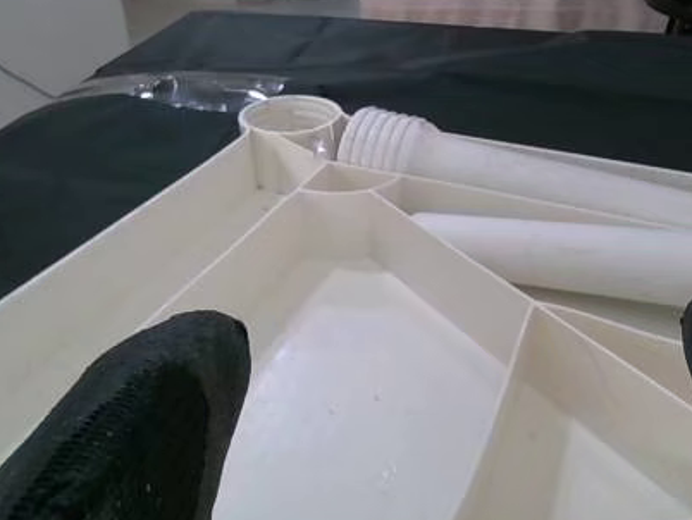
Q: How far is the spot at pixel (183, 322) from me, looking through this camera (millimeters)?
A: 92 mm
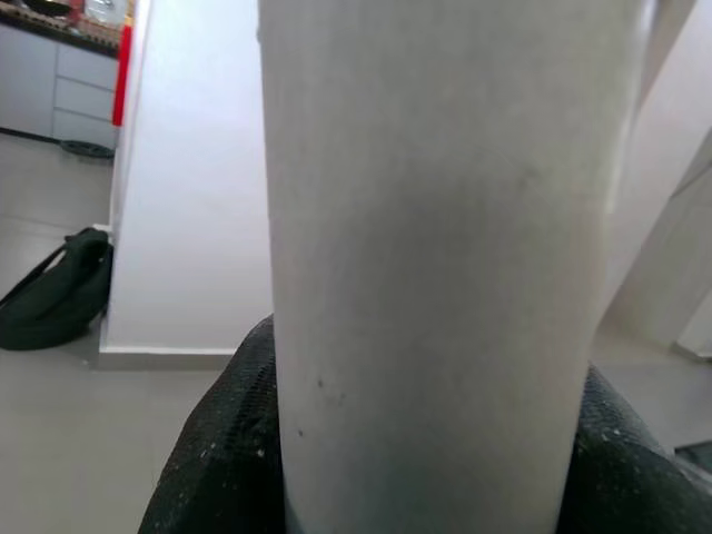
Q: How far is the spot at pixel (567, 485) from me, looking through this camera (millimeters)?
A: 61 mm
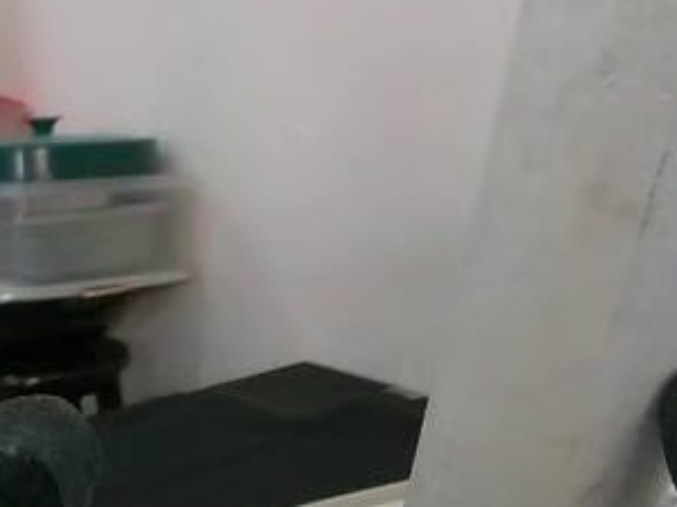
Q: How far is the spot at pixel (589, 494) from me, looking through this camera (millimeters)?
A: 100 mm
